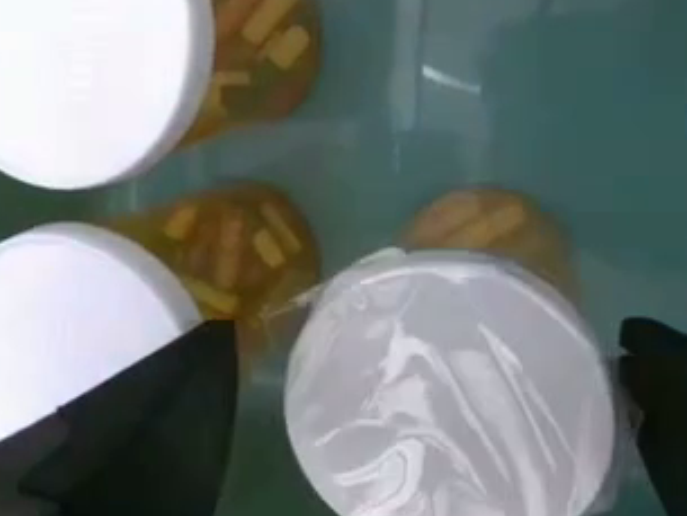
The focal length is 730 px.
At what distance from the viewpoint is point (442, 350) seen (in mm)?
93

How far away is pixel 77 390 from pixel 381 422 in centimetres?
4.5

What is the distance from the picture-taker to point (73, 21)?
9.6cm

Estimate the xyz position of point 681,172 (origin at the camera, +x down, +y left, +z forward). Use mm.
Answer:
(-17, -68, 145)

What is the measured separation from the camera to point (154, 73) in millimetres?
95

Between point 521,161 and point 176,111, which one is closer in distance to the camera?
point 176,111

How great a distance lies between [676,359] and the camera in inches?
3.53

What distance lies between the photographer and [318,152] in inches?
6.40

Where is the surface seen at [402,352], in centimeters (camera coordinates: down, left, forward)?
(1.2, -0.8, 9.5)

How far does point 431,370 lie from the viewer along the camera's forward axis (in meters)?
0.094

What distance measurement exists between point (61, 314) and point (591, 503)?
7.7cm

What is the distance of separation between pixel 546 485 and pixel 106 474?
0.181 feet

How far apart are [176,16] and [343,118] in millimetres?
69

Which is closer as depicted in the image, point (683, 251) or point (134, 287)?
point (134, 287)

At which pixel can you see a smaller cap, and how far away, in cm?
[64,332], 10.6 cm

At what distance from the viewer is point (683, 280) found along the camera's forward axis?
150mm

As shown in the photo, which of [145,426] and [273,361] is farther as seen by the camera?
[273,361]

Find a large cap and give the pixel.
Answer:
[61,19]

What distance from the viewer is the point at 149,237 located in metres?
0.163
